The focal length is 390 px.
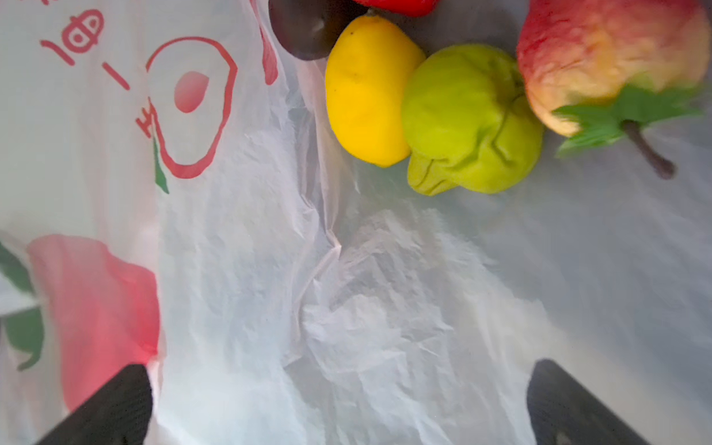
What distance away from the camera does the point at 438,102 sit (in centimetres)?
16.2

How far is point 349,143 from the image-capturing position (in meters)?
0.208

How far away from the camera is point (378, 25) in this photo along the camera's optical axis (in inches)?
7.32

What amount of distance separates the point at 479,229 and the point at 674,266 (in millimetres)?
79

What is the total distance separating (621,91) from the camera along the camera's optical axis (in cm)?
11.4

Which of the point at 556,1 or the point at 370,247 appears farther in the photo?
the point at 370,247

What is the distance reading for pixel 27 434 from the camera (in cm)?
10.5

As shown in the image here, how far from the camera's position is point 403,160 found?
9.29 inches

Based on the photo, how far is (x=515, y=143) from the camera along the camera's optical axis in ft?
0.516

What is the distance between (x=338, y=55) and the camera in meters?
0.195

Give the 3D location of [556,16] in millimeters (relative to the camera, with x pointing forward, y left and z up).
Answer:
(119, -63, 61)

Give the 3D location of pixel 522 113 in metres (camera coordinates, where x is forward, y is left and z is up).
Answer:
(0.156, -0.066, 0.042)

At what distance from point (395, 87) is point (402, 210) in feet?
0.258

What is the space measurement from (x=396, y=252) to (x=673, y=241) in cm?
12.7

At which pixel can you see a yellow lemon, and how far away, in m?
(370, 91), 0.187 m

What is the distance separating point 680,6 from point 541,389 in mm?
101
